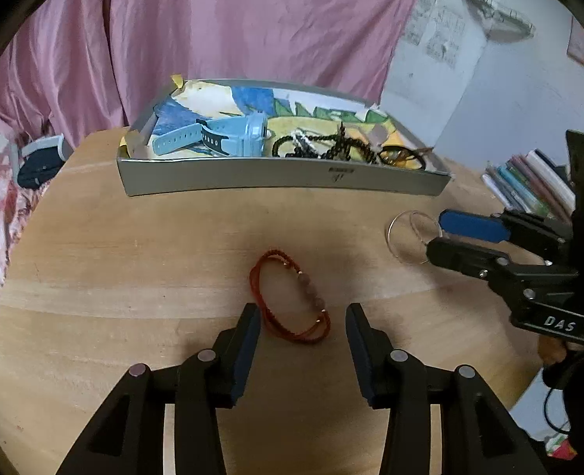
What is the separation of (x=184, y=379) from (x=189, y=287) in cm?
7.5

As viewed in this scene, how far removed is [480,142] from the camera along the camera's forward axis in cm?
78.8

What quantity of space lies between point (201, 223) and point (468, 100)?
4.150 ft

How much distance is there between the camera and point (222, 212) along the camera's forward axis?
0.569 feet

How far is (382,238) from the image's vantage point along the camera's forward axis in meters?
0.190

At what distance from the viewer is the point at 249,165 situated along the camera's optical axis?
171mm

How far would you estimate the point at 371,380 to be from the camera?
0.066m

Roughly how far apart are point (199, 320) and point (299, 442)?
84 mm

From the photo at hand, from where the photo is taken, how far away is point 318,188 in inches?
8.48

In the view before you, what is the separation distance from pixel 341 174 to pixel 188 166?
126mm

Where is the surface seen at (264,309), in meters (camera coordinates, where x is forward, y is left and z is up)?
(0.132, 0.016, -0.041)

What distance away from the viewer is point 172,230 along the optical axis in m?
0.154

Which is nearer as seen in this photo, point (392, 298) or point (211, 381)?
point (211, 381)

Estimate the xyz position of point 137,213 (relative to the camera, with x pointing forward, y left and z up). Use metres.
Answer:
(0.157, 0.119, 0.019)

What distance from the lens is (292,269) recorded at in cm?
15.4

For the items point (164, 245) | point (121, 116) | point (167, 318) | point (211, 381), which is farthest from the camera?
point (121, 116)

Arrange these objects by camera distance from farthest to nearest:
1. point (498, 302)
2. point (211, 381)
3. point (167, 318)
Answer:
point (498, 302), point (167, 318), point (211, 381)

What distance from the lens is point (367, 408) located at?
10.2 centimetres

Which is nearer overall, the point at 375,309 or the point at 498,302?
the point at 375,309

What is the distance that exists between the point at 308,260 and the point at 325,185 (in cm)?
8.3

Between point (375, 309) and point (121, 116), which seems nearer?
point (375, 309)

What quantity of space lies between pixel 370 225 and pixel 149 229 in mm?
175

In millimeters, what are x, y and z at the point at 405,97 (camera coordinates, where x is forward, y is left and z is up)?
(821, -477, 608)
